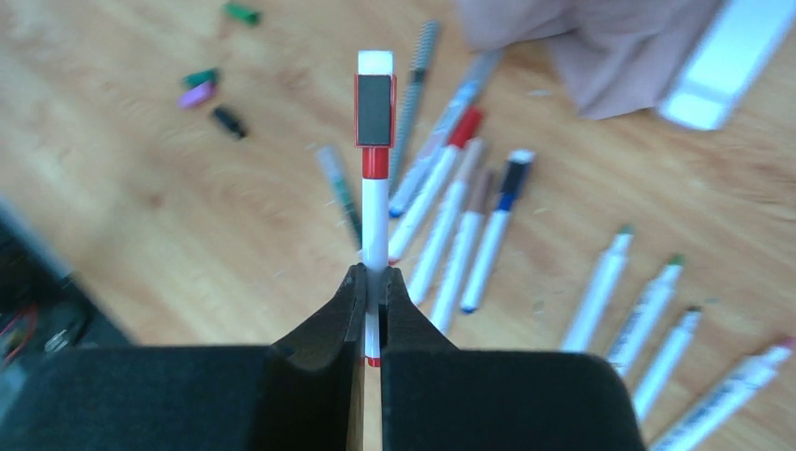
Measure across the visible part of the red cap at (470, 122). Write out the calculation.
Actual size ≈ 2.9 cm
Endpoints: (456, 146), (478, 109)
Size in the image = √((478 - 456)² + (146 - 109)²) = 43 px
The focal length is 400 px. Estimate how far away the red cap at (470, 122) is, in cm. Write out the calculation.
Distance from the camera = focal length · actual size / size in the image = 400 · 2.9 / 43 = 27.0 cm
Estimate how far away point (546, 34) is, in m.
0.248
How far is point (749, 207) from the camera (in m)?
0.225
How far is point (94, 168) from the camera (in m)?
0.386
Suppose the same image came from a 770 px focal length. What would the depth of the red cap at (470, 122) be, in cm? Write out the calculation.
Distance from the camera = focal length · actual size / size in the image = 770 · 2.9 / 43 = 51.9 cm
